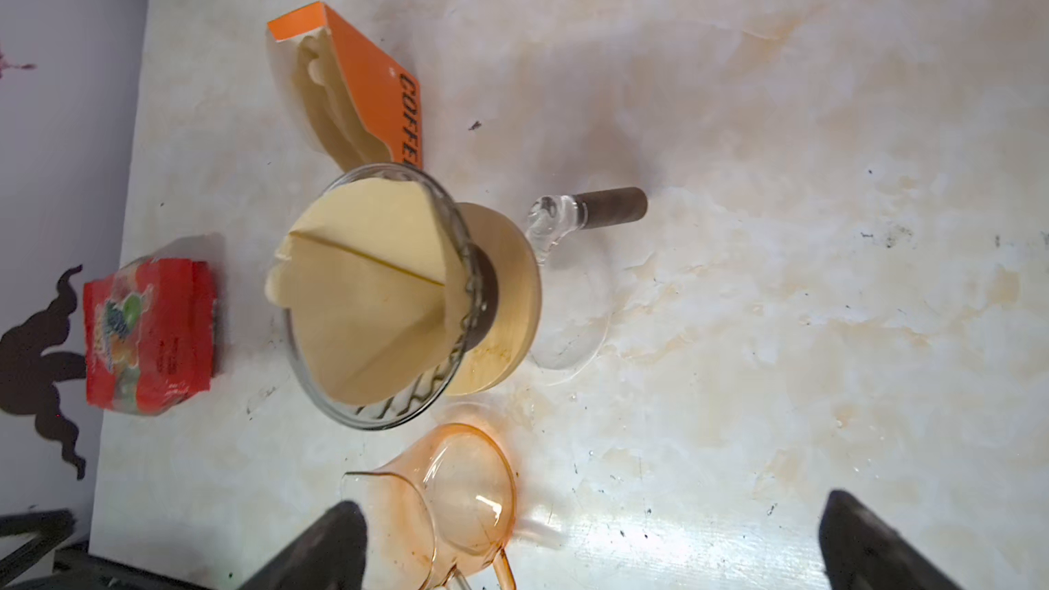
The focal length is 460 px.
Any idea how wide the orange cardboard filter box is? Approximately 9.1 cm
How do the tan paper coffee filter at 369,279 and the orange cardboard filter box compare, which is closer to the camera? The tan paper coffee filter
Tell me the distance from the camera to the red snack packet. Approximately 47.4 cm
